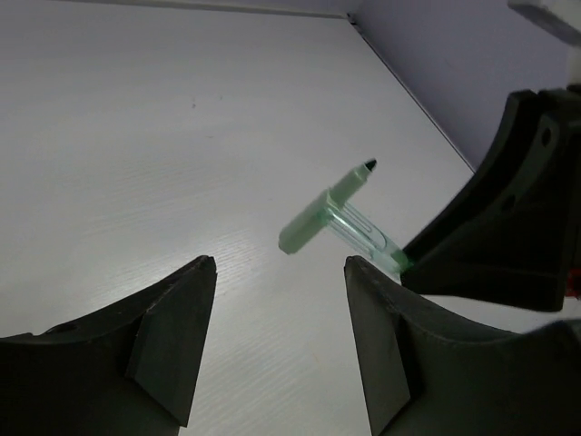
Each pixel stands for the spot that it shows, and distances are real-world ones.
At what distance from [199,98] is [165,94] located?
0.04m

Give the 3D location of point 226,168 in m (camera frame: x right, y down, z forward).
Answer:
(-0.077, -0.063, 0.413)

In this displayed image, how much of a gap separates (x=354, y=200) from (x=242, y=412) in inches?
11.43

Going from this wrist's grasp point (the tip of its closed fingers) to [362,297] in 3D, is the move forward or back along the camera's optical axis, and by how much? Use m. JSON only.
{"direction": "back", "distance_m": 0.035}

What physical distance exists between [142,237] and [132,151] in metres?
0.10

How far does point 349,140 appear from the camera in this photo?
54.1 centimetres

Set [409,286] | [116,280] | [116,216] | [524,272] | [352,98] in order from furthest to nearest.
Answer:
[352,98] → [116,216] → [116,280] → [409,286] → [524,272]

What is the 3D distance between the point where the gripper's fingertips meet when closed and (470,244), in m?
0.11

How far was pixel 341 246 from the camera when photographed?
42.7cm

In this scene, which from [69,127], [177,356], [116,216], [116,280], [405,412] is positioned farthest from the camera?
[69,127]

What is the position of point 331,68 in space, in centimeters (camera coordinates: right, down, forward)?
(6.8, -27.3, 62.5)

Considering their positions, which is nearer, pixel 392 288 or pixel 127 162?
pixel 392 288

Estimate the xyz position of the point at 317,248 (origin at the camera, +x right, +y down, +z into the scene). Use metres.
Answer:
(0.028, 0.029, 0.411)

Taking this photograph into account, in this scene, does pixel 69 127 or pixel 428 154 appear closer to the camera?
pixel 69 127

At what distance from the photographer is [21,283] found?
0.27 m

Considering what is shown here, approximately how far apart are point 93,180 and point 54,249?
77mm

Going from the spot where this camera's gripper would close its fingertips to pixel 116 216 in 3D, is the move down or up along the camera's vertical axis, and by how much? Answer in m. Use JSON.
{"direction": "up", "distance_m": 0.022}

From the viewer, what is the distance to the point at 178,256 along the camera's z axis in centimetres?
33.7

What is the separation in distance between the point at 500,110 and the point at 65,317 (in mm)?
725

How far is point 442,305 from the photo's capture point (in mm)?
448

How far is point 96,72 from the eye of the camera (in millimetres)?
404

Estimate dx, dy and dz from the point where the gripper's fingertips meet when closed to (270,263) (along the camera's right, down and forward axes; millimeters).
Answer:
(-18, 27, 225)

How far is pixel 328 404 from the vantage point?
0.33 meters

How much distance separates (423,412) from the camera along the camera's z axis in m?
0.07

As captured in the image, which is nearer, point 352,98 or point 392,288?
point 392,288

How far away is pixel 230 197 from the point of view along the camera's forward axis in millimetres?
395

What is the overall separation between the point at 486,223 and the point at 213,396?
24.3 cm
